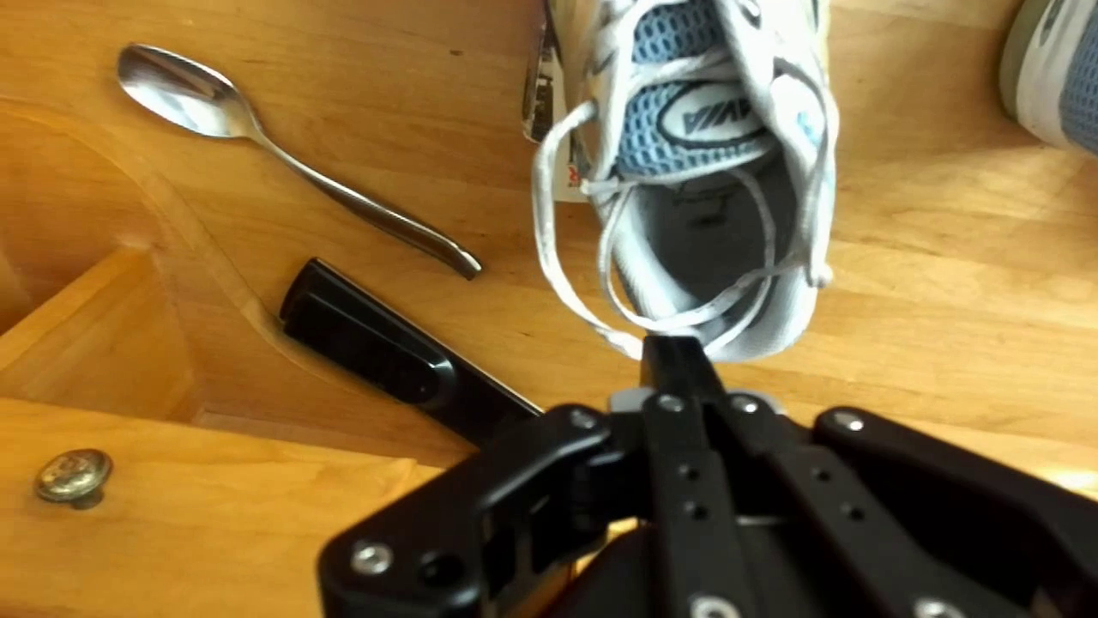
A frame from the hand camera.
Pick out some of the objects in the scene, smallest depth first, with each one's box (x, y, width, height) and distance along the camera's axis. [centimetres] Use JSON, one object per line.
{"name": "white and blue sneaker", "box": [533, 0, 305, 361], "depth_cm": 16.8}
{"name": "wooden drawer", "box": [0, 399, 437, 219], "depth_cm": 21.8}
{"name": "white and blue sneaker", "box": [999, 0, 99, 154], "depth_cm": 25.7}
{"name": "small printed card", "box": [522, 15, 66, 188], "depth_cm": 29.3}
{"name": "metal spoon", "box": [117, 45, 365, 234], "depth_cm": 32.0}
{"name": "black plastic handle", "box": [280, 258, 260, 189], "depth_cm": 38.0}

